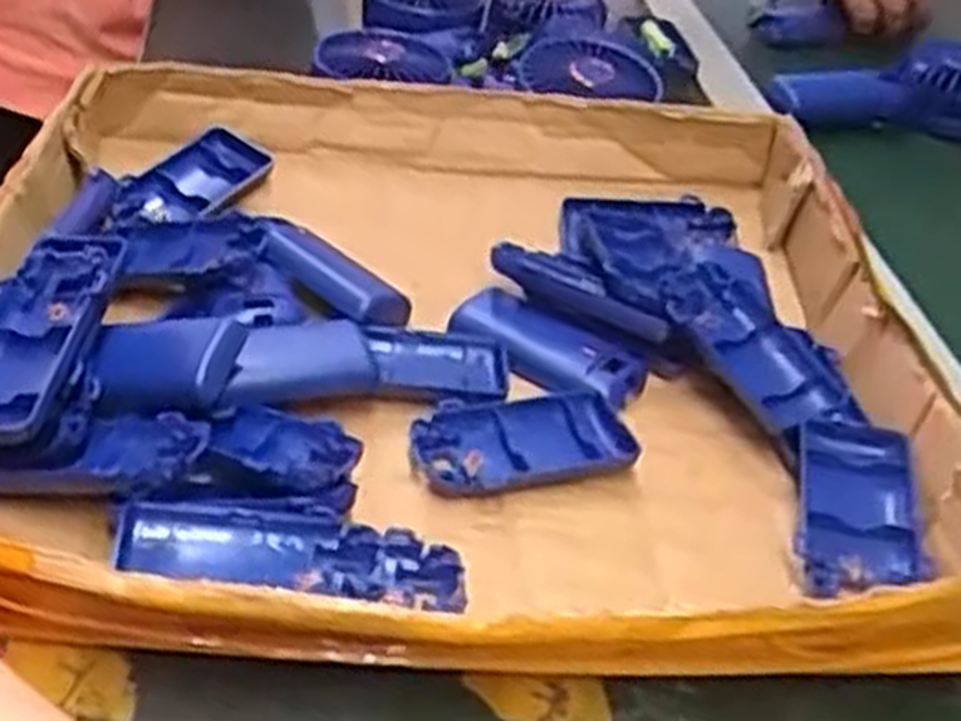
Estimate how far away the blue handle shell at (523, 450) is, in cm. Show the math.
Opposite edges: (409, 460), (634, 437)
True size ≈ 9.8 cm
Apparent size = √((634 - 409)² + (460 - 437)²) = 226 px
Focal length ≈ 1230 px
Depth = focal length · true size / apparent size = 1230 · 9.8 / 226 = 53.3 cm
